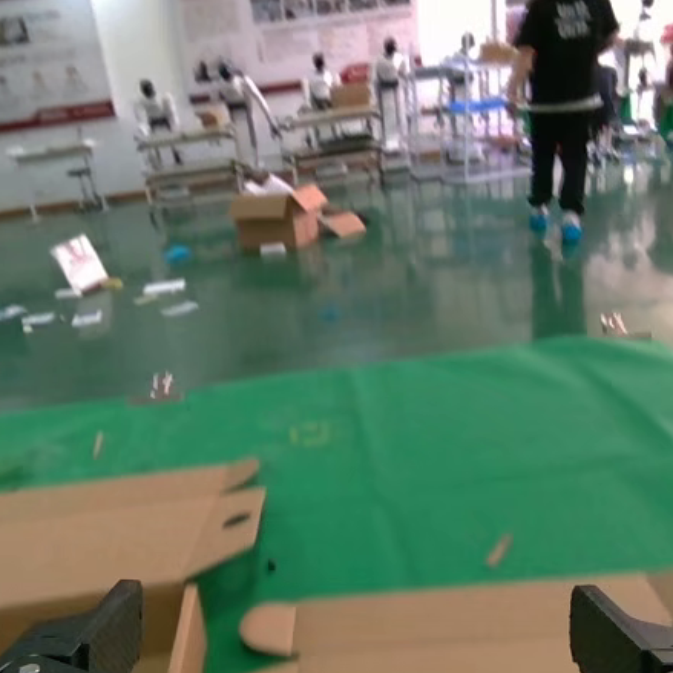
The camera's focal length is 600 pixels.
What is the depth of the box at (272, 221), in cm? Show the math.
True span ≈ 60.3 cm
Edges: (236, 226), (317, 215)
Span in the image = √((317 - 236)² + (226 - 215)²) = 82 px
Distance from the camera = focal length · true span / span in the image = 600 · 60.3 / 82 = 441.2 cm
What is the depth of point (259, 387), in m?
0.759
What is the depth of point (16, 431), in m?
0.723
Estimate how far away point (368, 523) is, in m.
0.495
